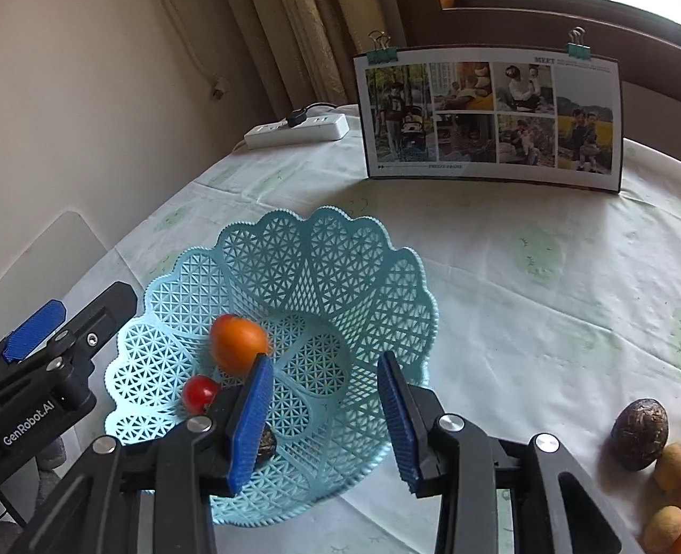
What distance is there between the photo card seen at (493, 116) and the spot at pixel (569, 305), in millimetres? The distance is about 199 millimetres.
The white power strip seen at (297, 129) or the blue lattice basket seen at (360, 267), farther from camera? The white power strip is the more distant one.
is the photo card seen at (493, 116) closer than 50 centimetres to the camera Yes.
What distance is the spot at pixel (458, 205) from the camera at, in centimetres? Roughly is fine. It's about 29 centimetres away.
